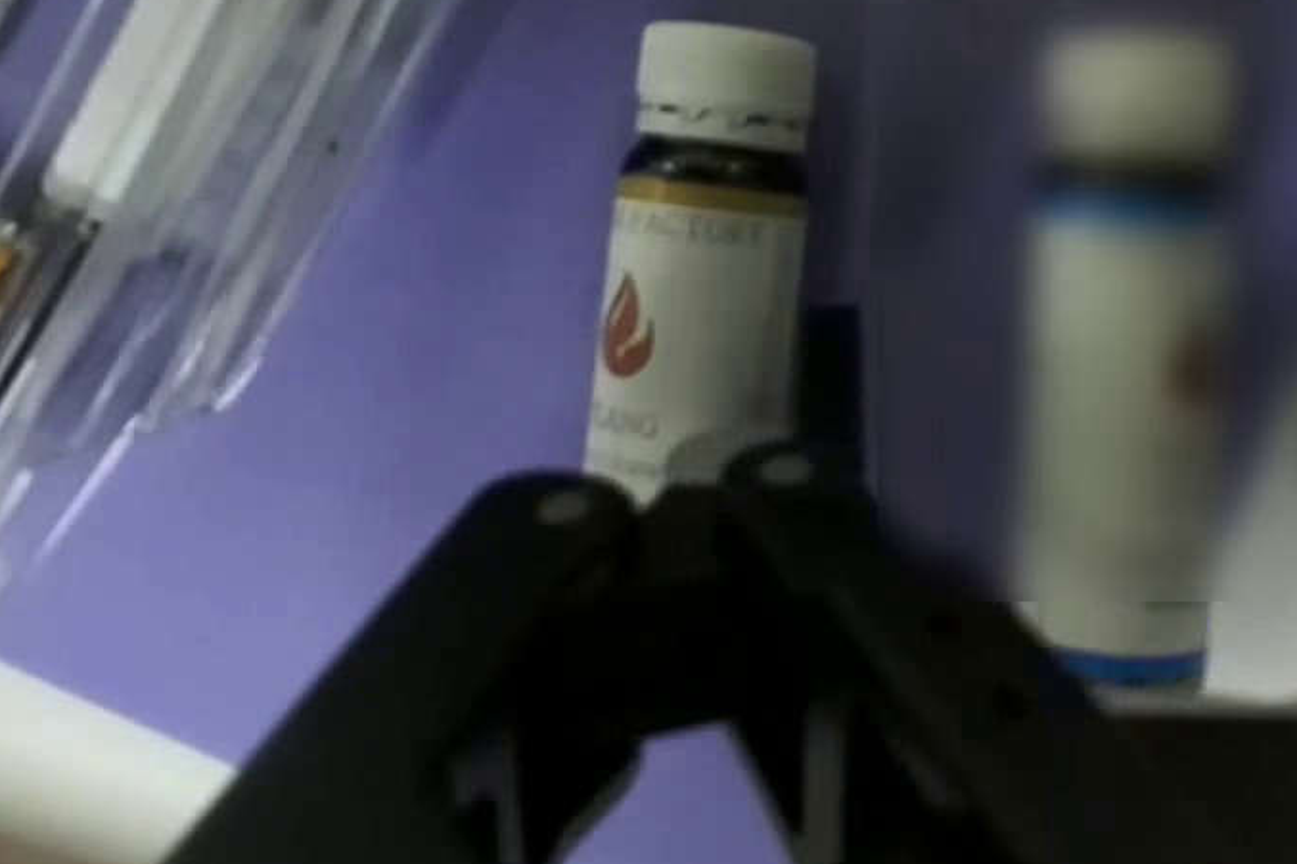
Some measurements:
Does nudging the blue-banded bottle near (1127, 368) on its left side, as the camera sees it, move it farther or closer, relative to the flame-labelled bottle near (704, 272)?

Farther

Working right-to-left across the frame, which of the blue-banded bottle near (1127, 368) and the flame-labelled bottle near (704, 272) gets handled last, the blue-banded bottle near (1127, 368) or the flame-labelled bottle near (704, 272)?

The flame-labelled bottle

